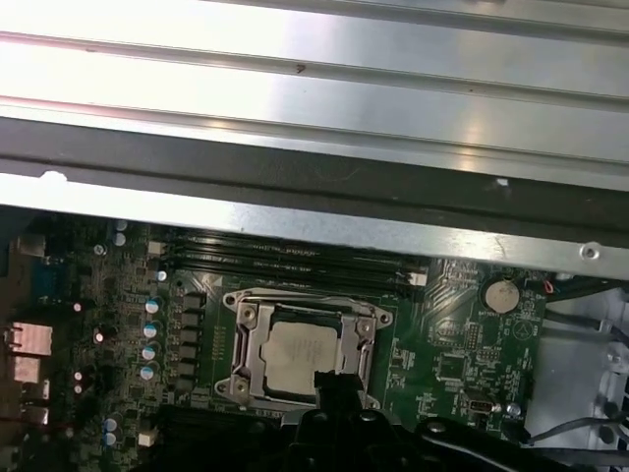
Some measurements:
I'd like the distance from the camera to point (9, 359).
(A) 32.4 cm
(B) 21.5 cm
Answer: (B) 21.5 cm
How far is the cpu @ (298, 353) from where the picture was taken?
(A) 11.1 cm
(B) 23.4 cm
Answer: (B) 23.4 cm
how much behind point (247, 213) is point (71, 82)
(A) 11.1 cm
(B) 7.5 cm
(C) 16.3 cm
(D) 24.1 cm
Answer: (C) 16.3 cm
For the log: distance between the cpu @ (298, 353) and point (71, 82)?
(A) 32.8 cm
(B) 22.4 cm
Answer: (B) 22.4 cm
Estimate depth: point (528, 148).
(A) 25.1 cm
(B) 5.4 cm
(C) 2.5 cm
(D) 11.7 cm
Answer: (A) 25.1 cm
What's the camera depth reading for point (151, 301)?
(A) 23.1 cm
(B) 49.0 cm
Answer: (A) 23.1 cm
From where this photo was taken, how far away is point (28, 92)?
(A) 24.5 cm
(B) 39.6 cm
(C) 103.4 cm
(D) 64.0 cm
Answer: (A) 24.5 cm
